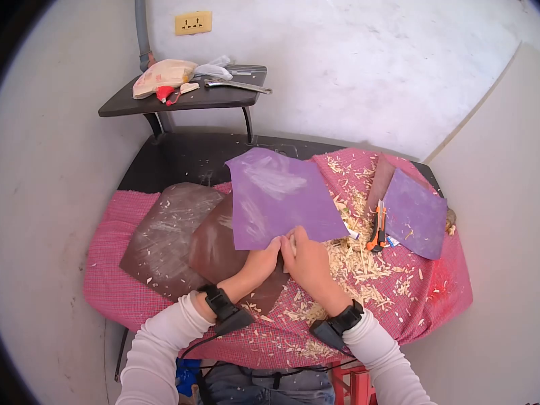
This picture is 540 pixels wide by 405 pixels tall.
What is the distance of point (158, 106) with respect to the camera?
33.8 centimetres

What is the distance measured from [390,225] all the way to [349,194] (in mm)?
139

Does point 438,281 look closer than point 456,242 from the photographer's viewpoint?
Yes

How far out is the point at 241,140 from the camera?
2.049 feet

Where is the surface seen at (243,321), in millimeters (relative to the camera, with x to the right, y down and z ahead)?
(-50, 202, 314)

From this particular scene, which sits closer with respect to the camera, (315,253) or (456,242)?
(315,253)

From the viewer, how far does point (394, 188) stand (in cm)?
54.6

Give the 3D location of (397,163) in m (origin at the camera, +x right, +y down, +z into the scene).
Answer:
(0.441, -0.142, 0.617)

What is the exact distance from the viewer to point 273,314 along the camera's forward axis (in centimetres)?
34.3

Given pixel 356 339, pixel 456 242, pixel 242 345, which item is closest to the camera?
pixel 356 339

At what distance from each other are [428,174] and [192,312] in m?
0.865

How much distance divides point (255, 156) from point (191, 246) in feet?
0.740

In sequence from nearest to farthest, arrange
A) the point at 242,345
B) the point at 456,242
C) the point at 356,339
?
the point at 356,339 → the point at 242,345 → the point at 456,242

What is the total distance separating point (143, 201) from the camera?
1.524 ft

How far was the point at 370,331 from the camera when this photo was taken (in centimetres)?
27.5

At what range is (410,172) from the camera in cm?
60.1

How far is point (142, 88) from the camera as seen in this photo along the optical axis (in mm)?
322

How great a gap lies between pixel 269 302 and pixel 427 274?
390 millimetres

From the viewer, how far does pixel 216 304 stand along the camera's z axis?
29.9 cm

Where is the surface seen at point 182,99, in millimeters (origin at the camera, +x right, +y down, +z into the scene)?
(-166, -189, 325)

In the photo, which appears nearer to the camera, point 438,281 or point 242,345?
point 242,345

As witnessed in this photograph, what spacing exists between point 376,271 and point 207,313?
36.2 centimetres

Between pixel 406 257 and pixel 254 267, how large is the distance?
0.380m
